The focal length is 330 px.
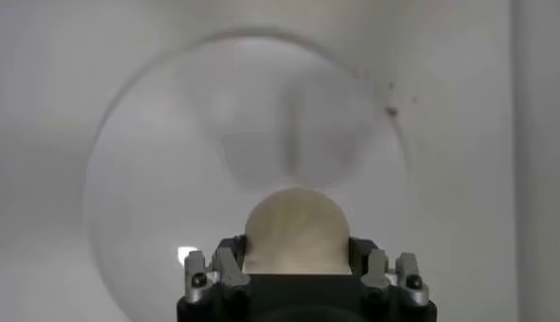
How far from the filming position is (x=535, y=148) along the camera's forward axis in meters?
0.352

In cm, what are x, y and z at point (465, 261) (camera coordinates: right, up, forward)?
(19.4, -10.5, 33.9)

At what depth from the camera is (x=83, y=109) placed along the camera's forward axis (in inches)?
12.01

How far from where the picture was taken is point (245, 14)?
32.5 cm

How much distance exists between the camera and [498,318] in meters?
0.343

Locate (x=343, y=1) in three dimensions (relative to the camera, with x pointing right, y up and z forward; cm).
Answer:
(6.4, 16.2, 33.6)

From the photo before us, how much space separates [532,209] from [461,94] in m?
0.147

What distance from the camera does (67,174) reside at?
30.1 cm

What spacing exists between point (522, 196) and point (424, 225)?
117 millimetres

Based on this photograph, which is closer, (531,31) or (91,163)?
(91,163)

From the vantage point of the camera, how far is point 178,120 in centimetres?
30.7

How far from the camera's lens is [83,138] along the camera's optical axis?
304mm

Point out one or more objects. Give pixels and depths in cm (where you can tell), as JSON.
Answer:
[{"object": "baozi", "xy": [296, 230]}, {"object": "white plate", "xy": [159, 181], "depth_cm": 30.4}]

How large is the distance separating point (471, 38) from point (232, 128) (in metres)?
0.270

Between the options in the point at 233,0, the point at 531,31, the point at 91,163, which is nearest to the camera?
the point at 91,163

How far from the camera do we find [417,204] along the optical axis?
1.090 ft

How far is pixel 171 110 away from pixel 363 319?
9.62 inches

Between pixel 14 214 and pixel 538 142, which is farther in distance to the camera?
pixel 538 142
